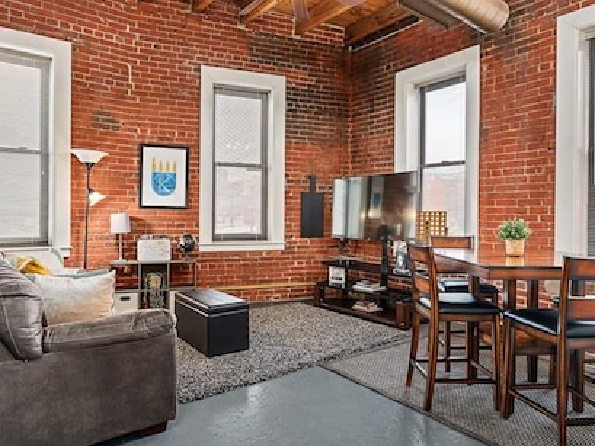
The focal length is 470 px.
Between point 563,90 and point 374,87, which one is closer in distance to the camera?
point 563,90

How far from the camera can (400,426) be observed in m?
2.71

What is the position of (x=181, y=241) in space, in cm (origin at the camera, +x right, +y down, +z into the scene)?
(-130, 21, 521)

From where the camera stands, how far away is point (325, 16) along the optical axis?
220 inches

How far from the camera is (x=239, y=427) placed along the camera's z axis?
8.81 feet

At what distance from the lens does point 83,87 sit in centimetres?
484

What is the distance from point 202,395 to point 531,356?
6.97ft

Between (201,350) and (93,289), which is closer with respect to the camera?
(93,289)

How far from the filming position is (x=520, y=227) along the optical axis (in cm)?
318

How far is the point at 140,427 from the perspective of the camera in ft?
8.26

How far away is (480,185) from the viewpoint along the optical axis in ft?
15.8

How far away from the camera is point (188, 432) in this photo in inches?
104

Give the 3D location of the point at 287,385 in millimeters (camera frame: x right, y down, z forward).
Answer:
(-72, 1134, 3313)

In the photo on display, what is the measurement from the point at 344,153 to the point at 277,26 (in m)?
1.89

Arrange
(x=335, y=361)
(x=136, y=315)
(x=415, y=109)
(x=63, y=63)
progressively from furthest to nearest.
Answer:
1. (x=415, y=109)
2. (x=63, y=63)
3. (x=335, y=361)
4. (x=136, y=315)

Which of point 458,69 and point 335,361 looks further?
point 458,69

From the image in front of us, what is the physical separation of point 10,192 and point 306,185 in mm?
3370

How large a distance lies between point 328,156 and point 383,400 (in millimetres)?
3897

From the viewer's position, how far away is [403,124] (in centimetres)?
571

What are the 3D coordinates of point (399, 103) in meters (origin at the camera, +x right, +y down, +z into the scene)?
(1.25, -1.47, 5.72)

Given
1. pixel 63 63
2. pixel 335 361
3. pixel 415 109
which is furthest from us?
pixel 415 109

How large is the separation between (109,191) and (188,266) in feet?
4.01

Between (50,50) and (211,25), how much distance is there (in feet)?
6.08
